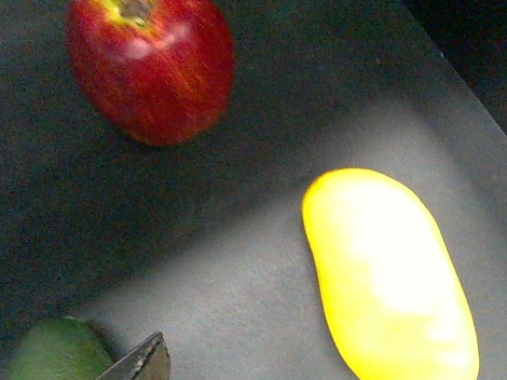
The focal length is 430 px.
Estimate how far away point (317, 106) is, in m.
0.243
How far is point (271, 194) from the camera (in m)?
0.231
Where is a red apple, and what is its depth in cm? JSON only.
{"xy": [151, 44], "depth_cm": 16.6}
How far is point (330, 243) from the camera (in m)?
0.191
